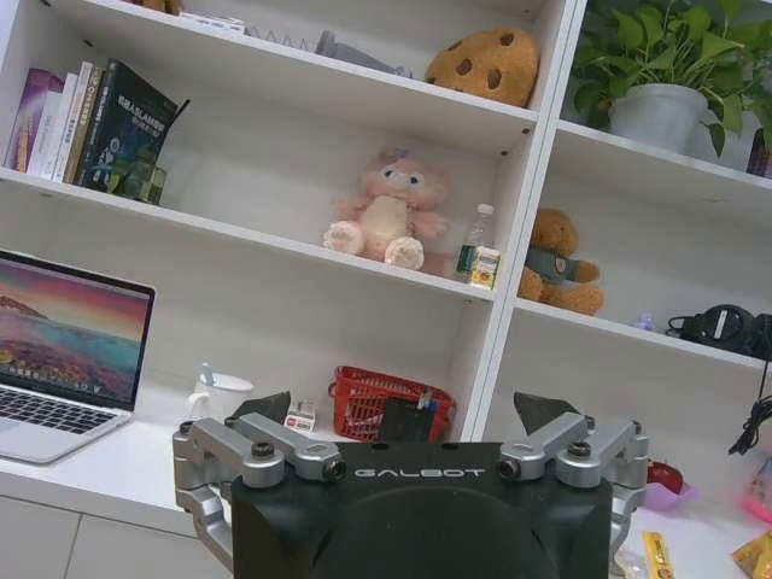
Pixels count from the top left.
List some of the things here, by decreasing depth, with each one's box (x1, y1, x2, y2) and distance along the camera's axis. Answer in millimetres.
- brown teddy bear: [519, 209, 604, 316]; 1024 mm
- plastic water bottle: [456, 204, 495, 282]; 977 mm
- pink plush toy: [323, 150, 449, 270]; 972 mm
- book: [77, 59, 177, 192]; 968 mm
- round brown cookie pillow: [426, 28, 539, 106]; 957 mm
- black headset: [667, 304, 772, 455]; 938 mm
- small white box: [283, 400, 316, 432]; 928 mm
- red plastic basket: [329, 367, 455, 443]; 912 mm
- potted green plant: [572, 0, 772, 156]; 910 mm
- book: [5, 69, 63, 172]; 893 mm
- book: [27, 90, 62, 176]; 893 mm
- book: [63, 66, 103, 183]; 892 mm
- book: [53, 62, 94, 182]; 891 mm
- book: [40, 74, 78, 180]; 887 mm
- silver laptop: [0, 251, 154, 463]; 714 mm
- white mug: [187, 363, 253, 421]; 705 mm

